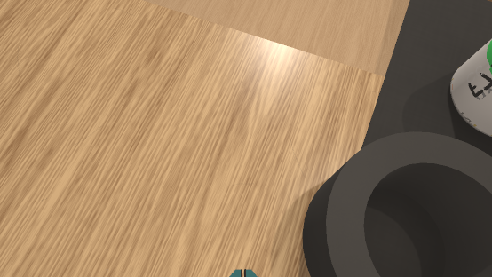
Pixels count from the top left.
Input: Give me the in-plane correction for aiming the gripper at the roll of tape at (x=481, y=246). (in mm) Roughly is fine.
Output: 133mm right, 12mm up
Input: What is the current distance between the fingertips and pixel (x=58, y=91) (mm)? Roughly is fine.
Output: ~192mm
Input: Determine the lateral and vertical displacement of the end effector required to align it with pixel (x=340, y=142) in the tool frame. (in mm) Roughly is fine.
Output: 72mm right, 70mm up
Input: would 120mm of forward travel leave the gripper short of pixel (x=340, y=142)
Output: No
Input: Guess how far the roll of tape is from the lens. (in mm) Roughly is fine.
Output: ~147mm
